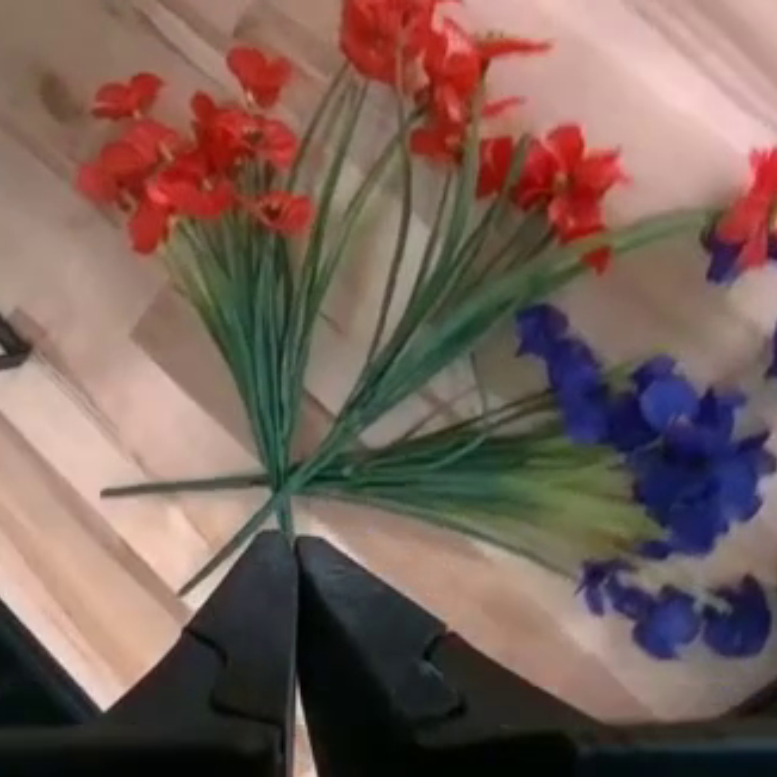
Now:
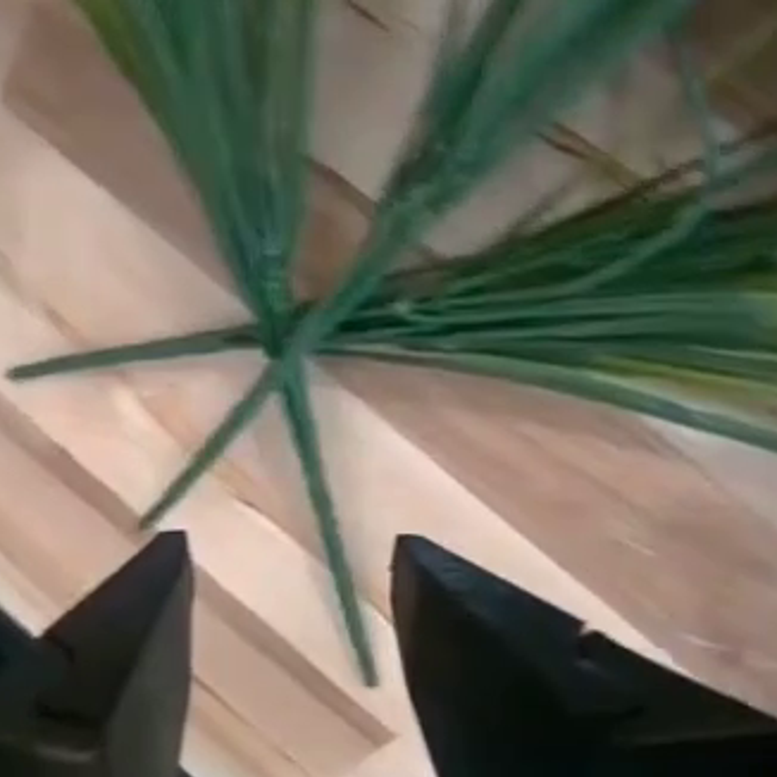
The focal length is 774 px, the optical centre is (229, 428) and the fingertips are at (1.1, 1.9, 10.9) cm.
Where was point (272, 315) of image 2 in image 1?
[278, 469]
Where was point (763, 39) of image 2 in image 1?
[511, 364]
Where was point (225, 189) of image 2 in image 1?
[260, 401]
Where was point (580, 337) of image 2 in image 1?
[431, 493]
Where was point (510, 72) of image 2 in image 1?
[404, 362]
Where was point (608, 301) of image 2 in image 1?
[443, 476]
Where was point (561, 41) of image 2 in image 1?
[430, 350]
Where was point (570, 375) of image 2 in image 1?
[431, 513]
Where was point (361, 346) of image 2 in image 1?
[324, 490]
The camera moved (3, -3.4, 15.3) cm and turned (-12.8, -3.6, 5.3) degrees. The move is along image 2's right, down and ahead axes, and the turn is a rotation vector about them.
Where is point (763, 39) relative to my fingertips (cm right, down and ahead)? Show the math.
Match in image 1: (511, 364)
Lens distortion: small
Without the rotation = (511, 364) rotated by (12.8, 3.6, -5.3) degrees = (567, 149)
Parallax in x = 567 - 763 = -196 px
Pixels from centre = 567 - 229 = 338 px
Depth = (focal length * move right - pixels from centre * move ahead) / parallax = (774 * 3 - 338 * 15.3) / (-196) = (2322 - 5171.4) / (-196) = -2849.4 / (-196) = 14.5 cm
Right of the camera ~ 10.2 cm
Down from the camera ~ -7.4 cm
Offset = (right, down, depth) - fingertips = (10.2, -7.4, 14.5) - (1.1, 1.9, 10.9) = (9.1, -9.3, 3.6) cm
Would closing now pinch that exact spot? no
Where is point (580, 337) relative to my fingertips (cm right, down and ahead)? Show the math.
Match in image 1: (431, 493)
Lens distortion: small
Without the rotation = (431, 493) rotated by (12.8, 3.6, -5.3) degrees = (483, 297)
Parallax in x = 483 - 580 = -97 px
Pixels from centre = 483 - 229 = 254 px
Depth = (focal length * move right - pixels from centre * move ahead) / parallax = (774 * 3 - 254 * 15.3) / (-97) = (2322 - 3886.2) / (-97) = -1564.2 / (-97) = 16.1 cm
Right of the camera = (x - centre x) * depth / focal length = (580 - 229) * 16.1 / 774 = 7.3 cm
Down from the camera = (y - centre y) * depth / focal length = (337 - 428) * 16.1 / 774 = -1.9 cm
Offset = (right, down, depth) - fingertips = (7.3, -1.9, 16.1) - (1.1, 1.9, 10.9) = (6.2, -3.8, 5.2) cm
Would closing now pinch that exact spot? no
